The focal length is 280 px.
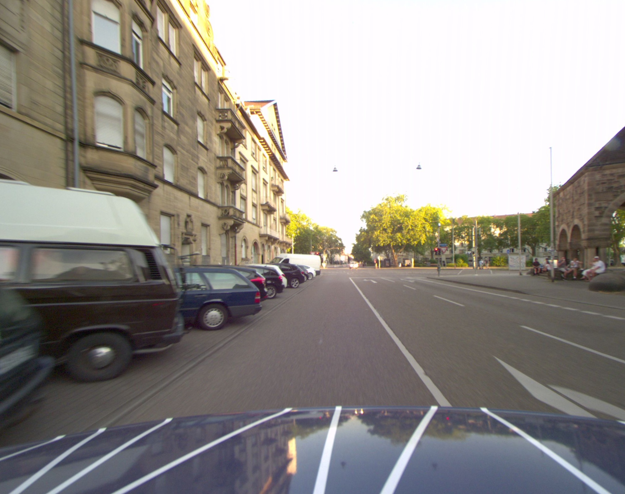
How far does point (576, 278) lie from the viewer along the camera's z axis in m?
15.3

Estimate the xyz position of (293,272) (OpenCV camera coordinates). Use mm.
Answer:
(-1103, 1643, 17964)

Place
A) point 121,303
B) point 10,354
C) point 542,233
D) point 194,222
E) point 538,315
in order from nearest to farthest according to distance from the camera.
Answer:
point 10,354, point 121,303, point 538,315, point 194,222, point 542,233

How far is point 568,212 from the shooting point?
18.9 meters

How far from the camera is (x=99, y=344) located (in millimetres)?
4079

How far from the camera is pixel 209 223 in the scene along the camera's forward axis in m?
20.3

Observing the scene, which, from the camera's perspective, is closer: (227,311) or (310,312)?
(227,311)

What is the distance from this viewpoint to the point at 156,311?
398cm

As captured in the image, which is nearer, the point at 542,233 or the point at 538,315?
the point at 538,315

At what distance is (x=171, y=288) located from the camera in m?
4.85

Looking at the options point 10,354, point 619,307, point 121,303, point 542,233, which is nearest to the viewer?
point 10,354

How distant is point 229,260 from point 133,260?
65.7 ft

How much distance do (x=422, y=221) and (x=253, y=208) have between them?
51.5 metres

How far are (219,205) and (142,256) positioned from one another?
735 inches

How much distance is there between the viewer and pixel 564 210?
64.4 feet

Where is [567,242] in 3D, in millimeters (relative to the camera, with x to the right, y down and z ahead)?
(19829, -345, 20167)

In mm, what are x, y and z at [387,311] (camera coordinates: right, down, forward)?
(2522, 2127, 8998)

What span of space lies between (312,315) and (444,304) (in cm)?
491

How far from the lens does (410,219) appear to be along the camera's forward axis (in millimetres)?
67829

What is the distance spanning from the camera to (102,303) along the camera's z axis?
374cm

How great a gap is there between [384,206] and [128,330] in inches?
3006

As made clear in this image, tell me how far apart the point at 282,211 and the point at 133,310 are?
42645 millimetres

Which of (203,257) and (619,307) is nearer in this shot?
(619,307)
